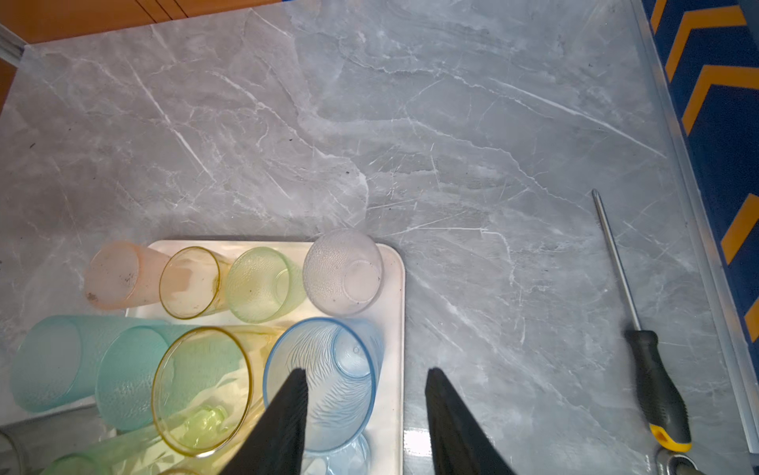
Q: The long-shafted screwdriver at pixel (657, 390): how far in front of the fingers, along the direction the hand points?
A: 0.097m
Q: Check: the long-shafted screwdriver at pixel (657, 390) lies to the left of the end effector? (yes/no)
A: no
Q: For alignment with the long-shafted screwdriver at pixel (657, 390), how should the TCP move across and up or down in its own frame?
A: 0.275m right, 0.154m down
